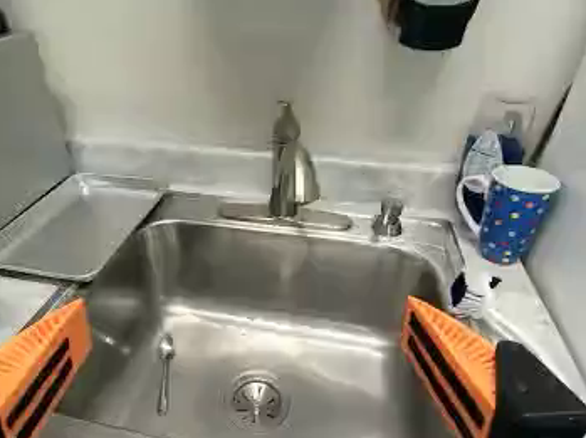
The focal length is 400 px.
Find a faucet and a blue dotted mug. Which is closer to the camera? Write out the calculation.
Faucet: pixel (289, 170), depth ≈ 53.6 cm
Blue dotted mug: pixel (512, 215), depth ≈ 59.7 cm
Compare the depths: 53.6 < 59.7
Closer to the camera: faucet
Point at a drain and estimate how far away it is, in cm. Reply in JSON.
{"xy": [259, 400], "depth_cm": 70.1}
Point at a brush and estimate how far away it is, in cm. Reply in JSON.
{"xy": [470, 291], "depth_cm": 53.6}
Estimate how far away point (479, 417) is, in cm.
12.3
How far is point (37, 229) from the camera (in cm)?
76.2
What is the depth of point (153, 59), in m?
0.781
